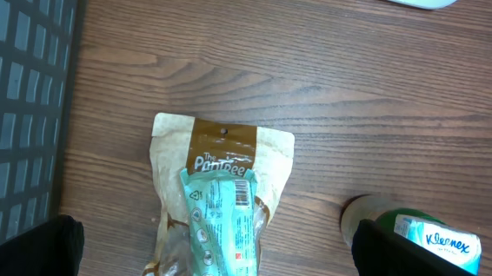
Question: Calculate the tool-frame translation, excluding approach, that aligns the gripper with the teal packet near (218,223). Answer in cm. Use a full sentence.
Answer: Aligning the claw with the teal packet near (218,223) in the tool frame takes 0.4 cm right and 12.0 cm down.

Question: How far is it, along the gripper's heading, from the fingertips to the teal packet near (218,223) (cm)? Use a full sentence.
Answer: The teal packet near (218,223) lies ahead of the gripper tips, along the gripper axis, by 12.8 cm.

